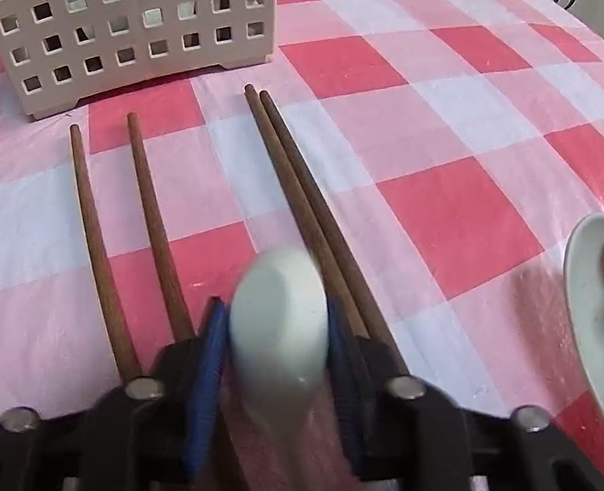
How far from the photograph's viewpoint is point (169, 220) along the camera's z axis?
0.502 ft

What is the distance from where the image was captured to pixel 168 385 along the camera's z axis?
0.268 ft

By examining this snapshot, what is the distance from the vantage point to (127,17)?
0.525 ft

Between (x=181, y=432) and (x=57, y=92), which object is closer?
(x=181, y=432)

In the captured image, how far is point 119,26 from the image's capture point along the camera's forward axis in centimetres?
16.2

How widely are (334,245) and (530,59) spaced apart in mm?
224

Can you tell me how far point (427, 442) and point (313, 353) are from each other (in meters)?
0.04

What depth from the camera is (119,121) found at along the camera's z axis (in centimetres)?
18.3

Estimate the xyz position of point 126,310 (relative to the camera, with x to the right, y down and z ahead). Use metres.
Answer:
(-0.058, 0.023, 0.131)

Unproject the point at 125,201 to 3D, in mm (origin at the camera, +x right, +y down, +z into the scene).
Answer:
(-70, -17, 156)

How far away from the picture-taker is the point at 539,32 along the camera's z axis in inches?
10.99

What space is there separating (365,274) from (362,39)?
0.542 ft

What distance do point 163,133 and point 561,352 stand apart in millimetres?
190

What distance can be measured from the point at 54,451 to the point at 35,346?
2.90 inches

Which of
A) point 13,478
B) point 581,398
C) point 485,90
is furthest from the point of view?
point 485,90

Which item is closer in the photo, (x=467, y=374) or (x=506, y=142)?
(x=467, y=374)

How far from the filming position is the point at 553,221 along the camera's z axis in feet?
0.55

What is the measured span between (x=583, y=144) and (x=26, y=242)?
0.941 feet

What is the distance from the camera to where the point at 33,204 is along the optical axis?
5.99 inches

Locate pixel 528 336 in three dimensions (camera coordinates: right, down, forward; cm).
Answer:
(8.3, 3.5, 13.6)

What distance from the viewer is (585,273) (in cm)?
11.5

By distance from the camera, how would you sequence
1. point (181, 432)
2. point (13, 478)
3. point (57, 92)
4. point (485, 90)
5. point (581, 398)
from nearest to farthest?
point (13, 478)
point (181, 432)
point (581, 398)
point (57, 92)
point (485, 90)
